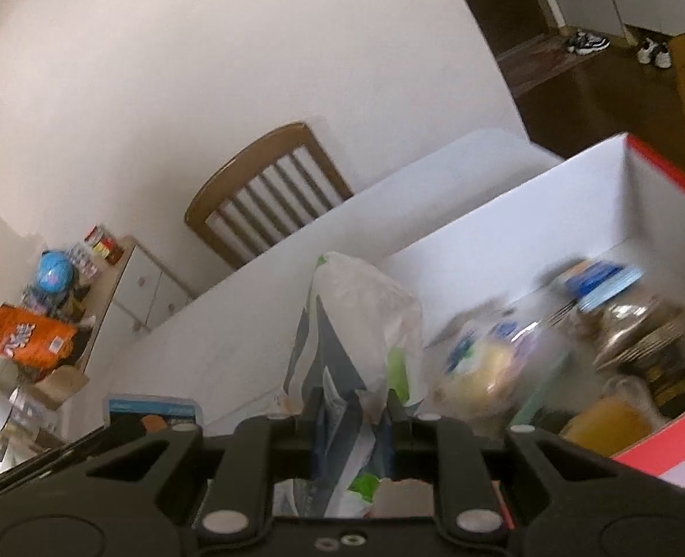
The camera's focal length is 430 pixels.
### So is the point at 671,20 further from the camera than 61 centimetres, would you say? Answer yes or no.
Yes

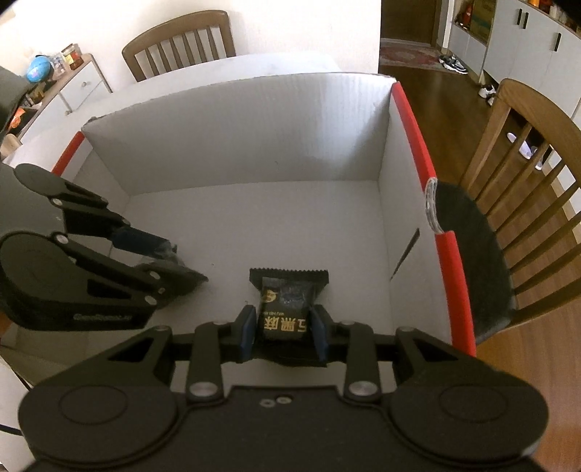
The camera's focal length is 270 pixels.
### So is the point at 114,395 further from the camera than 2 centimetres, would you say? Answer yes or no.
Yes

